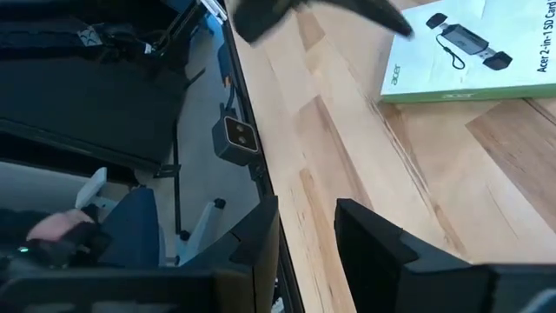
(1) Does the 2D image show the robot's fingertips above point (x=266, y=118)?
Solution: no
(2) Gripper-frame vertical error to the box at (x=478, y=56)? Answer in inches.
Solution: up 2.1
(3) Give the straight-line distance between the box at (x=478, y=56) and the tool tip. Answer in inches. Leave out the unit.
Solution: 7.1
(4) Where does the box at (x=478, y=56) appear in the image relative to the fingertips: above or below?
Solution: above
